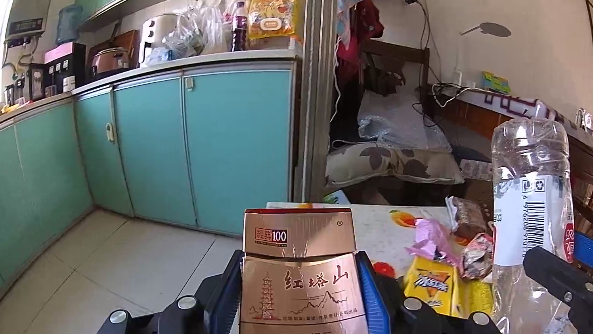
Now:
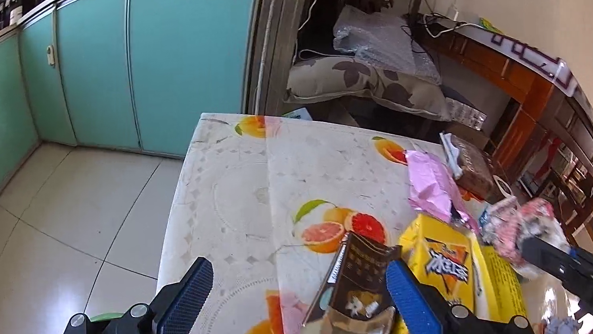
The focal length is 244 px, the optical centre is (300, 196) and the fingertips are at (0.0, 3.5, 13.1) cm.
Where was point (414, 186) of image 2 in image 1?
[416, 241]
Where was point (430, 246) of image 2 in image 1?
[419, 273]
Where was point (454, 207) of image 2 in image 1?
[437, 250]
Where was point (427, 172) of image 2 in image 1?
[425, 231]
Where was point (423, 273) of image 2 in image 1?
[412, 287]
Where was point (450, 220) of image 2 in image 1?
[434, 258]
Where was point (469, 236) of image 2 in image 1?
[451, 266]
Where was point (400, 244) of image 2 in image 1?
[402, 275]
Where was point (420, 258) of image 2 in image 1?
[412, 279]
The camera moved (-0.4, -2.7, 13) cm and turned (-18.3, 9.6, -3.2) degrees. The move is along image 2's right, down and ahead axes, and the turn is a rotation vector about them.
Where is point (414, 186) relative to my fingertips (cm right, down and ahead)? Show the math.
Match in image 1: (416, 241)
Lens distortion: too large to triangulate
Depth by eye ≈ 24.1 cm
Right of the camera ≈ 12.2 cm
Down from the camera ≈ -1.1 cm
From the fingertips = (right, down, depth) - fingertips = (12.2, -1.1, 24.1) - (0.0, 3.5, 13.1) = (12.2, -4.6, 11.0) cm
Between the fingers? no
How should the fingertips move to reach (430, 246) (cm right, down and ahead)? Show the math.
Match in image 1: (419, 273)
Lens distortion: noticeable, but triangulation still works here
Without the rotation = (419, 273) rotated by (18.3, -9.6, 3.2) degrees = (365, 195)
Disparity in x = 365 - 430 = -65 px
Pixels from centre = 365 - 300 = 65 px
Depth = (focal length · move right - pixels from centre · move ahead) / disparity = (244 · (-0.4) - 65 · 13) / (-65) = (-97.6 - 845) / (-65) = -942.6 / (-65) = 14.5 cm
Right of the camera ≈ 8.7 cm
Down from the camera ≈ 3.4 cm
From the fingertips = (right, down, depth) - fingertips = (8.7, 3.4, 14.5) - (0.0, 3.5, 13.1) = (8.7, -0.1, 1.4) cm
Between the fingers? no
